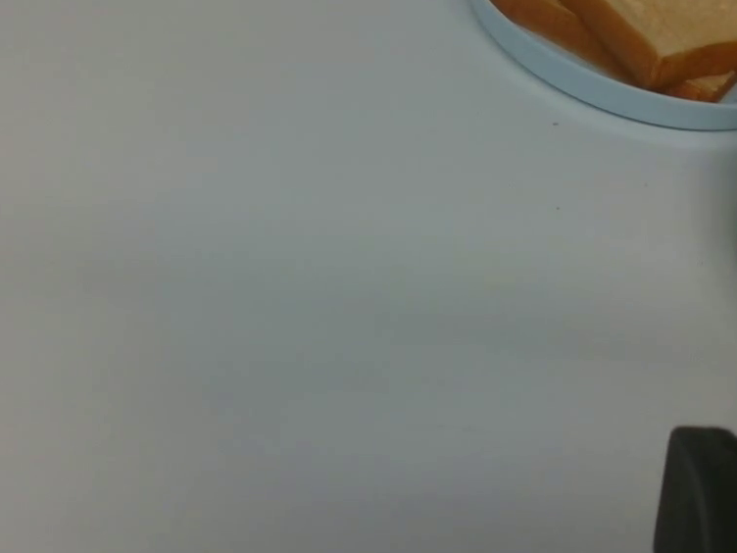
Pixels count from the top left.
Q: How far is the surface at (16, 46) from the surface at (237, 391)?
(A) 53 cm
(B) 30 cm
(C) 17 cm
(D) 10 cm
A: (C) 17 cm
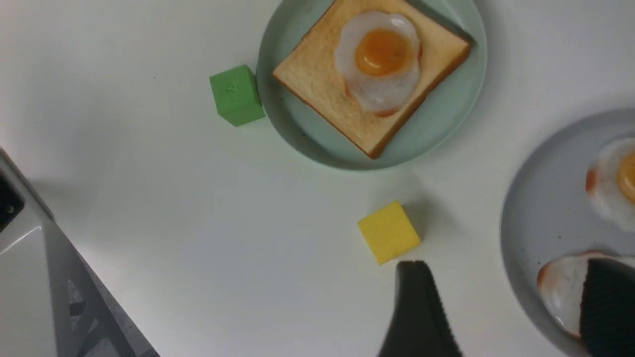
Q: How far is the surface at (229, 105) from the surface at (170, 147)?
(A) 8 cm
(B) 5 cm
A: (A) 8 cm
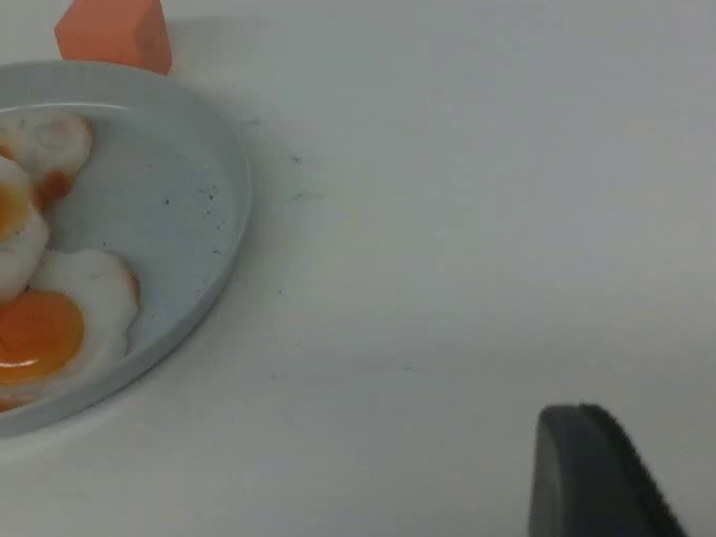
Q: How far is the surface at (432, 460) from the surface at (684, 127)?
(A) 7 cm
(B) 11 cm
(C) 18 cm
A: (C) 18 cm
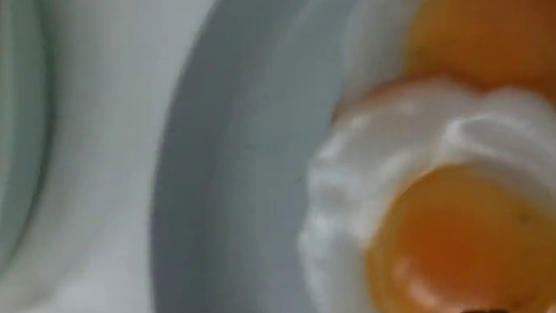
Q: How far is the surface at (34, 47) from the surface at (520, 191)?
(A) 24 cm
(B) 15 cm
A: (B) 15 cm
